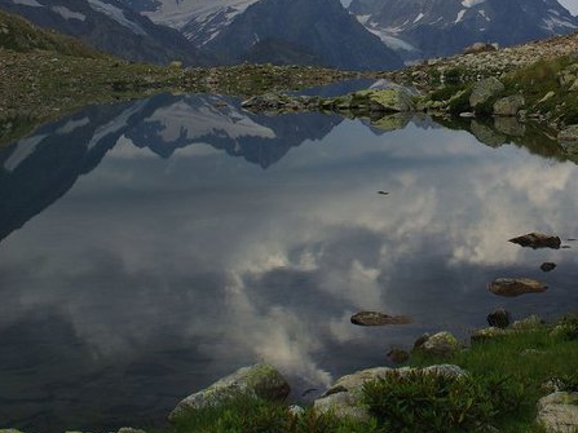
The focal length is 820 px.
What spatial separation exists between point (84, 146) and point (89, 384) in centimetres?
5493

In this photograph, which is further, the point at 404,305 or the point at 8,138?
the point at 8,138

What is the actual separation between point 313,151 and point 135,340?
4830 cm

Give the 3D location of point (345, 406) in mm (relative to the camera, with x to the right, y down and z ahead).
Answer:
(952, 3514, 16331)

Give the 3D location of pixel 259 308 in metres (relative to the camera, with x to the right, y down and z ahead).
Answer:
(-1.09, 2.92, 27.28)

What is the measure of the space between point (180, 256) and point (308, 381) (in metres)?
13.9

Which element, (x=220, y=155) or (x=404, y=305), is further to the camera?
(x=220, y=155)

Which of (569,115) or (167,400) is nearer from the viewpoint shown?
(167,400)

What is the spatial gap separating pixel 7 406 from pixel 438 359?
10.3 meters

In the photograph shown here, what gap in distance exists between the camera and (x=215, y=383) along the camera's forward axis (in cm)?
1968

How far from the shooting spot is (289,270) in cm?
3191

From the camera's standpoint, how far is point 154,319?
1010 inches

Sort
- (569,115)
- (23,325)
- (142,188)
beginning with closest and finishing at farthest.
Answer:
1. (23,325)
2. (142,188)
3. (569,115)

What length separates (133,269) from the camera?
31.8 m

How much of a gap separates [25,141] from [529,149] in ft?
140

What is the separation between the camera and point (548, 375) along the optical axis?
18.4 meters

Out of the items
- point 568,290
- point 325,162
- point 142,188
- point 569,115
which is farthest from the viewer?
point 569,115

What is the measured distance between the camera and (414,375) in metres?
17.0

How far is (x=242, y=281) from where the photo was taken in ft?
99.6

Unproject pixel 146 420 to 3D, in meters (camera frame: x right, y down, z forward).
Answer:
(-3.28, 4.56, 18.80)

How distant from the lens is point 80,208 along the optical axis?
147ft

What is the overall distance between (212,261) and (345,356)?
37.4 ft

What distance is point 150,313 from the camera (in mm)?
26278
